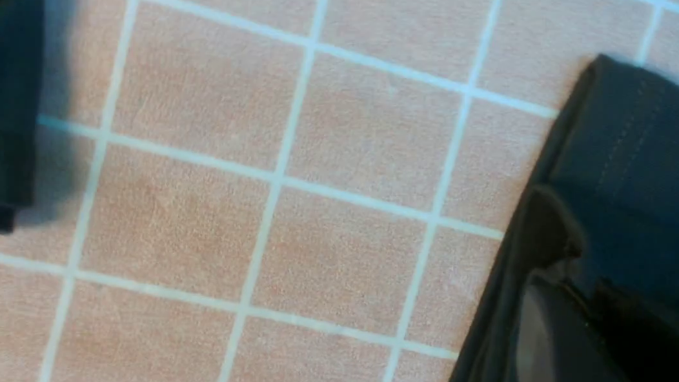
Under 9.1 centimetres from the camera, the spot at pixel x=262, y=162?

no

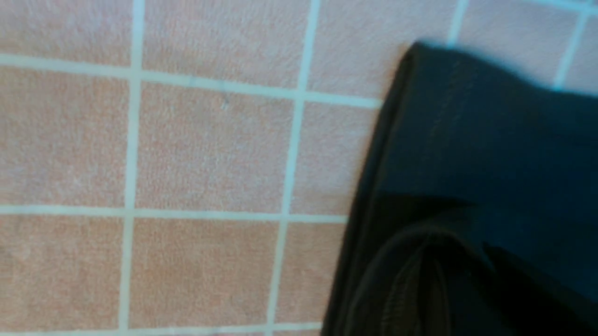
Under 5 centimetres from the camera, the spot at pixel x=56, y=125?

no

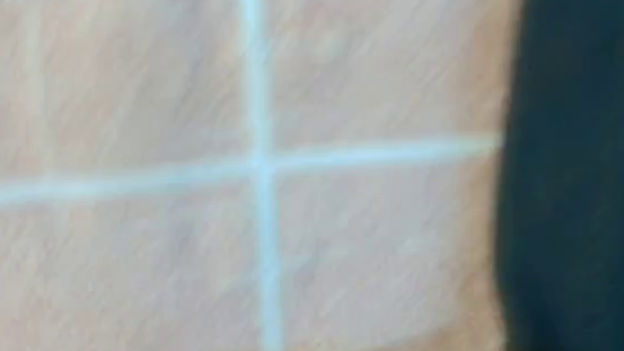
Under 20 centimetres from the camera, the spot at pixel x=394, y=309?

yes

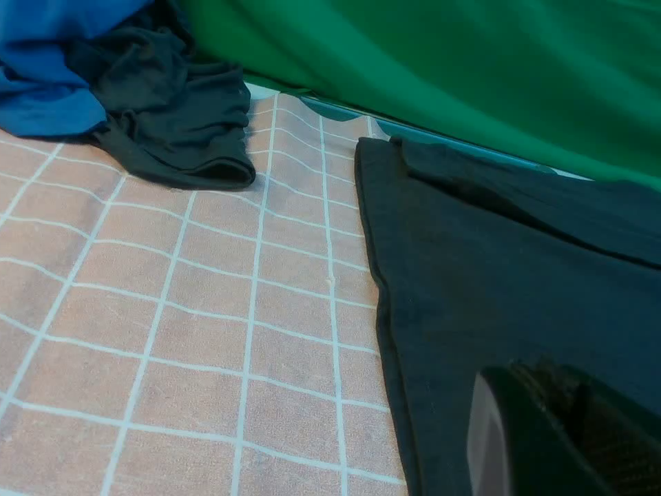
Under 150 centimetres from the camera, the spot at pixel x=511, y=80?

yes

